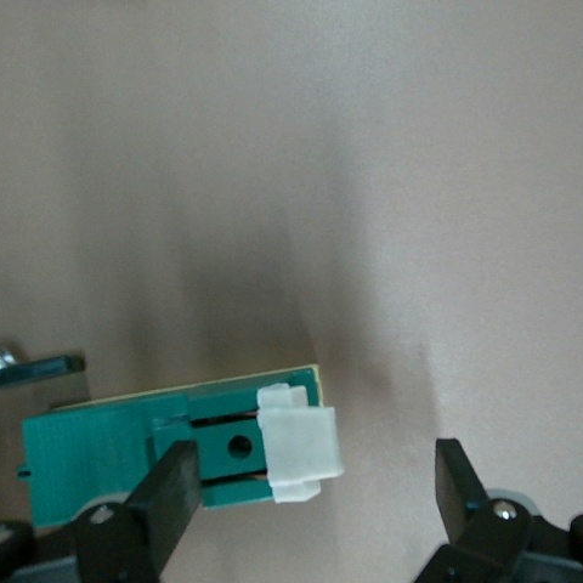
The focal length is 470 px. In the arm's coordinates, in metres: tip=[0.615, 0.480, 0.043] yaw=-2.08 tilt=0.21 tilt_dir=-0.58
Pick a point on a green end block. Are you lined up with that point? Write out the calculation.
Green end block: at (92, 450)
Going straight down, the gripper lands at: (314, 464)
Gap right in the image ≈ -0.090 m
Gap up in the image ≈ 0.000 m
Image right, in the arm's axes = (cos(yaw), sin(yaw)) = (cos(-2.08), sin(-2.08)) = (-0.487, -0.873)
Image up, in the arm's axes = (-sin(yaw), cos(yaw)) = (0.873, -0.487)
Move = gap right · image right + gap up · image up = -0.090 · (-0.487, -0.873) + 0.000 · (0.873, -0.487) = (0.044, 0.079) m
New position = tip + move = (0.615, 0.480) + (0.044, 0.079) = (0.659, 0.559) m
Length of the move = √(0.044² + 0.079²) = 0.090 m
Lined up (within 0.02 m)? 0.090 ≥ 0.02, so no
